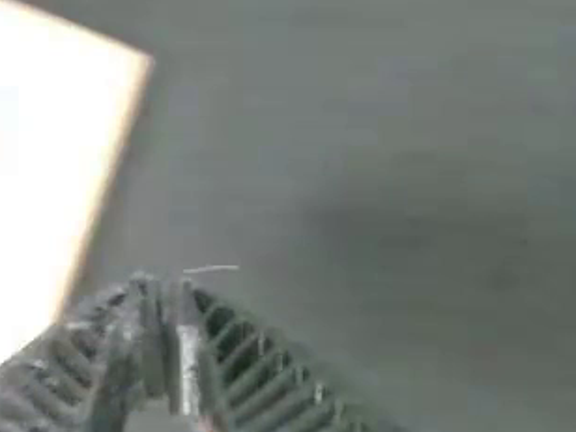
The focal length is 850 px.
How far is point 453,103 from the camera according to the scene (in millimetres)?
159

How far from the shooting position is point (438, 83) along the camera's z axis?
0.159 m

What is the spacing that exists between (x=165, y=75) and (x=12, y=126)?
3.0 cm

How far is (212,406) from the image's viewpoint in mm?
104

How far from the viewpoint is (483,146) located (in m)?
0.161

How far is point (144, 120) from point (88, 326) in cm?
5.3

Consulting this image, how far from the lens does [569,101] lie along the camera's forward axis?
16.1 cm

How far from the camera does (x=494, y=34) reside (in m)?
0.158

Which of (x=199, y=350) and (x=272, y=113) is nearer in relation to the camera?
(x=199, y=350)

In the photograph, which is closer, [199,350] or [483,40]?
[199,350]

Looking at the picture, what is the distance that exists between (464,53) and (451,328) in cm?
5.2

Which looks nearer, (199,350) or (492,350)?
(199,350)

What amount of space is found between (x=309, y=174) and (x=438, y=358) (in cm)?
4.3

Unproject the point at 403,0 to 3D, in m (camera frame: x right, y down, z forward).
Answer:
(0.021, -0.039, 0.156)

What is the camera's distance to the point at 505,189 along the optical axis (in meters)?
0.162

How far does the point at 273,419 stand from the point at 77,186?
0.073m

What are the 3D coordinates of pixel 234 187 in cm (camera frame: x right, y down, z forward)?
(-1.0, -0.5, 15.8)

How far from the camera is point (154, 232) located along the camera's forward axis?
0.158m

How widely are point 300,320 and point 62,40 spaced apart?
69 millimetres

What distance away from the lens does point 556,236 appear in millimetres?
164

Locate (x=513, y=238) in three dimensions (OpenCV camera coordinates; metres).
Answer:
(0.042, 0.004, 0.164)
